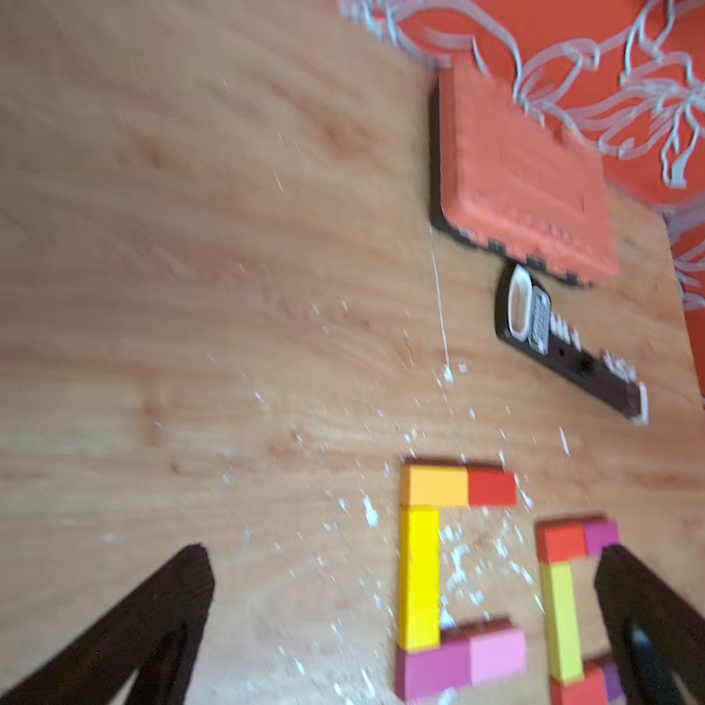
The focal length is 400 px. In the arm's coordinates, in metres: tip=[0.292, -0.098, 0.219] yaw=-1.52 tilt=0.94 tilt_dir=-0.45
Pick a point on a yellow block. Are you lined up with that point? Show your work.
Yellow block: at (420, 608)
Where the gripper would land if lowered vertically: (232, 512)
Gap right in the picture ≈ 0.141 m
Gap up in the picture ≈ -0.068 m
Picture right, in the arm's axes = (cos(yaw), sin(yaw)) = (cos(-1.52), sin(-1.52)) = (0.051, -0.999)
Picture up, in the arm's axes = (-sin(yaw), cos(yaw)) = (0.999, 0.051)
Move = gap right × picture right + gap up × picture up = 0.141 × (0.051, -0.999) + (-0.068) × (0.999, 0.051) = (-0.061, -0.144) m
Target = tip + move = (0.292, -0.098) + (-0.061, -0.144) = (0.231, -0.242) m
Length of the move = √((-0.061)² + (-0.144)²) = 0.156 m
Lined up (within 0.02 m)? 0.156 ≥ 0.02, so no
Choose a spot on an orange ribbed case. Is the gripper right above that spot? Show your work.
Orange ribbed case: at (519, 189)
Where the gripper would land if lowered vertically: (232, 512)
Gap right in the picture ≈ 0.243 m
Gap up in the picture ≈ 0.296 m
Picture right, in the arm's axes = (cos(yaw), sin(yaw)) = (cos(-1.52), sin(-1.52)) = (0.051, -0.999)
Picture up, in the arm's axes = (-sin(yaw), cos(yaw)) = (0.999, 0.051)
Move = gap right × picture right + gap up × picture up = 0.243 × (0.051, -0.999) + 0.296 × (0.999, 0.051) = (0.308, -0.228) m
Target = tip + move = (0.292, -0.098) + (0.308, -0.228) = (0.600, -0.326) m
Length of the move = √(0.308² + (-0.228)²) = 0.383 m
Lined up (within 0.02 m)? 0.383 ≥ 0.02, so no
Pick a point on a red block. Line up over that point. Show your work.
Red block: at (491, 486)
Where the gripper would land if lowered vertically: (232, 512)
Gap right in the picture ≈ 0.219 m
Gap up in the picture ≈ 0.013 m
Picture right, in the arm's axes = (cos(yaw), sin(yaw)) = (cos(-1.52), sin(-1.52)) = (0.051, -0.999)
Picture up, in the arm's axes = (-sin(yaw), cos(yaw)) = (0.999, 0.051)
Move = gap right × picture right + gap up × picture up = 0.219 × (0.051, -0.999) + 0.013 × (0.999, 0.051) = (0.024, -0.218) m
Target = tip + move = (0.292, -0.098) + (0.024, -0.218) = (0.316, -0.316) m
Length of the move = √(0.024² + (-0.218)²) = 0.219 m
Already lined up (within 0.02 m)? 0.219 ≥ 0.02, so no
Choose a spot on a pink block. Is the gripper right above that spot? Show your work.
Pink block: at (601, 532)
Where the gripper would land if lowered vertically: (232, 512)
Gap right in the picture ≈ 0.373 m
Gap up in the picture ≈ -0.033 m
Picture right, in the arm's axes = (cos(yaw), sin(yaw)) = (cos(-1.52), sin(-1.52)) = (0.051, -0.999)
Picture up, in the arm's axes = (-sin(yaw), cos(yaw)) = (0.999, 0.051)
Move = gap right × picture right + gap up × picture up = 0.373 × (0.051, -0.999) + (-0.033) × (0.999, 0.051) = (-0.014, -0.374) m
Target = tip + move = (0.292, -0.098) + (-0.014, -0.374) = (0.278, -0.472) m
Length of the move = √((-0.014)² + (-0.374)²) = 0.374 m
Lined up (within 0.02 m)? 0.374 ≥ 0.02, so no
